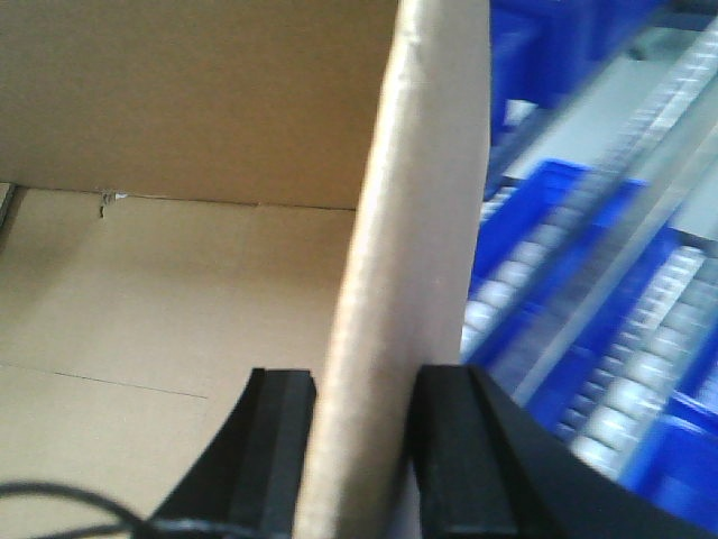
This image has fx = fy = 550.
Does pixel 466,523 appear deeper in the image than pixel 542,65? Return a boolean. False
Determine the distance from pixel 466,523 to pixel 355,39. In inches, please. 6.9 inches.
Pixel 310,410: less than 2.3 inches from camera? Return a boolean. False
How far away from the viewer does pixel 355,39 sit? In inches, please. 8.1 inches.
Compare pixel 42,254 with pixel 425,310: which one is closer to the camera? Pixel 425,310.
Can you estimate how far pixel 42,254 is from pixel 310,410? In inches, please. 15.0 inches.
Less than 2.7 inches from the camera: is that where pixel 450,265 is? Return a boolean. False
